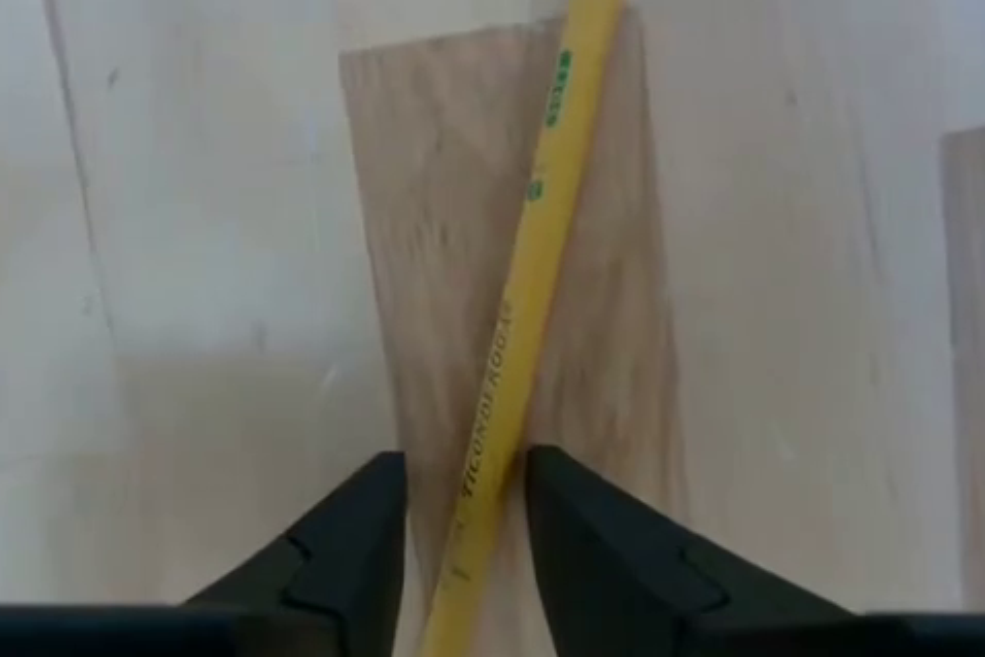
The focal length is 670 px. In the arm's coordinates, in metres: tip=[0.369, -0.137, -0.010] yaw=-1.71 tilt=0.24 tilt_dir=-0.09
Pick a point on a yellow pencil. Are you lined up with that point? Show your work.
Yellow pencil: pixel (505, 392)
Going straight down, the gripper lands at: (470, 483)
Gap right in the picture ≈ 0.005 m
Gap up in the picture ≈ 0.016 m
Picture right, in the arm's axes = (cos(yaw), sin(yaw)) = (cos(-1.71), sin(-1.71)) = (-0.139, -0.990)
Picture up, in the arm's axes = (-sin(yaw), cos(yaw)) = (0.990, -0.139)
Move = gap right × picture right + gap up × picture up = 0.005 × (-0.139, -0.990) + 0.016 × (0.990, -0.139) = (0.015, -0.007) m
Goal = tip + move = (0.369, -0.137) + (0.015, -0.007) = (0.384, -0.144) m
Distance to move = √(0.015² + (-0.007)²) = 0.017 m
Lined up (within 0.02 m)? 0.017 < 0.02, so yes
